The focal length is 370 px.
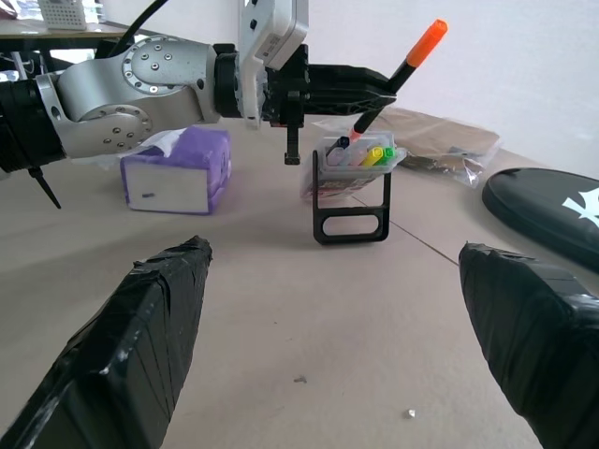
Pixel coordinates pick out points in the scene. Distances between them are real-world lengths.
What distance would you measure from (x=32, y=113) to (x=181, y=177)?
5.53 inches

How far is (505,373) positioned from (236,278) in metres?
0.254

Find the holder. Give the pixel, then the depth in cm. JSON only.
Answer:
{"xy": [352, 178], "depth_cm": 34.2}

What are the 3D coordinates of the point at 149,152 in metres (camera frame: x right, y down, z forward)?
(-0.147, -0.072, 0.373)

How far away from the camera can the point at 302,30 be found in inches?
8.82

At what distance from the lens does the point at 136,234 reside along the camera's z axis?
14.05 inches

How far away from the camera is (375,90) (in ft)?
0.961

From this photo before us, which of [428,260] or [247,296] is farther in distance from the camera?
[428,260]

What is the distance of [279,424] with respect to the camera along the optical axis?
21.3 cm

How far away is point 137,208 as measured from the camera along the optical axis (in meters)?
0.389

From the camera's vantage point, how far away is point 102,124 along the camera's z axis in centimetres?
26.4

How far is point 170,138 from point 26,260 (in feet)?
0.586

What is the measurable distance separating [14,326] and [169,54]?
0.741ft

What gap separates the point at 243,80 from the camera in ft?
0.847

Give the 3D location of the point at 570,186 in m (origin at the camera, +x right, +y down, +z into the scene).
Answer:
(0.334, -0.046, 0.440)

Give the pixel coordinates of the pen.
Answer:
(398, 70)

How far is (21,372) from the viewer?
0.230m

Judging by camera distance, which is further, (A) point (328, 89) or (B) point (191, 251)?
(A) point (328, 89)

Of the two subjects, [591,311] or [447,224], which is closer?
[591,311]
